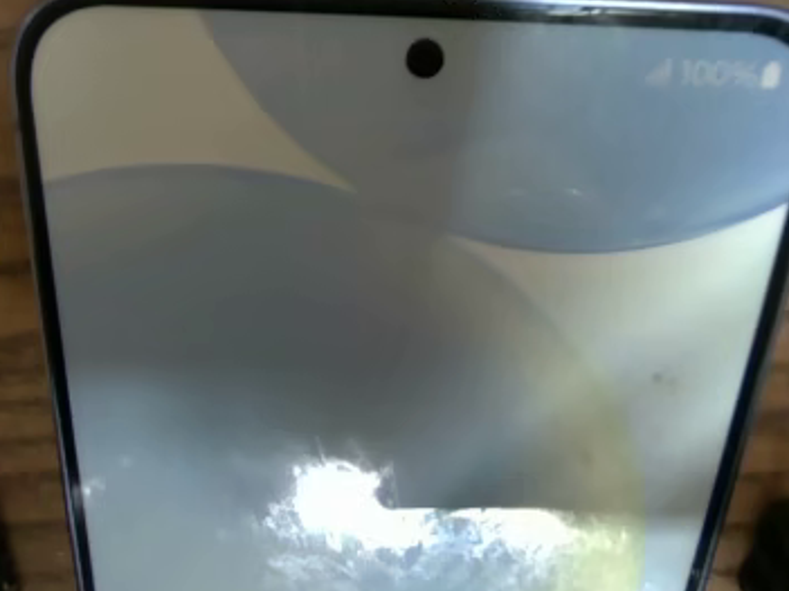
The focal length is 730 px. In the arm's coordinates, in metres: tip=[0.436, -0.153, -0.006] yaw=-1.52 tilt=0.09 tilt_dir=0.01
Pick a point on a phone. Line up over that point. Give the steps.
Phone: at (419, 210)
Spot straight below the gripper: (352, 561)
Offset right in the image ≈ 0.006 m
Offset up in the image ≈ 0.049 m
Image right, in the arm's axes = (cos(yaw), sin(yaw)) = (cos(-1.52), sin(-1.52)) = (0.051, -0.999)
Image up, in the arm's axes = (-sin(yaw), cos(yaw)) = (0.999, 0.051)
Move = offset right × image right + offset up × image up = 0.006 × (0.051, -0.999) + 0.049 × (0.999, 0.051) = (0.049, -0.003) m
New position = tip + move = (0.436, -0.153) + (0.049, -0.003) = (0.485, -0.156) m
Distance to move = √(0.049² + (-0.003)²) = 0.049 m
Lined up already (within 0.02 m)? 0.049 ≥ 0.02, so no
